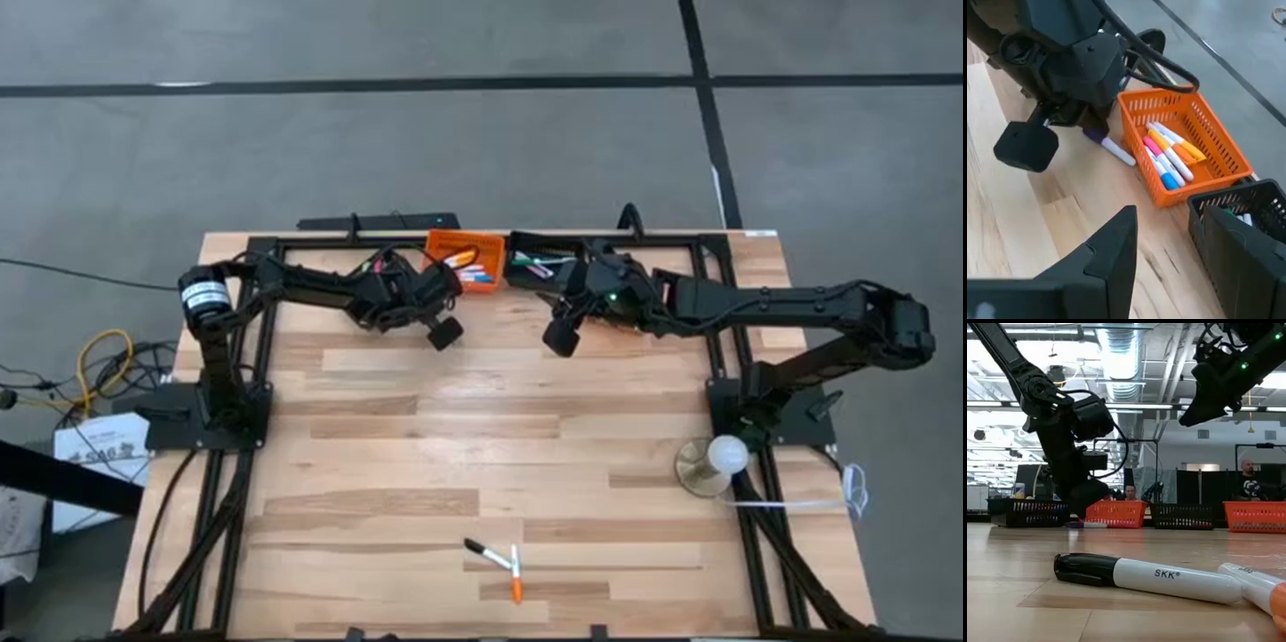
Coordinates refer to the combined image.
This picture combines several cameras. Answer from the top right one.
In the wrist camera image, what side-to-side and up-down translation aligns the tool tip with the black bin at (1277, 217)? In inches, please. A rough figure will do.
About 5 in to the right and 4 in down.
how far in front of the tool tip is the black bin at (1277, 217), along the approach
In inches, please. A rough figure will do.
Around 7 in to go.
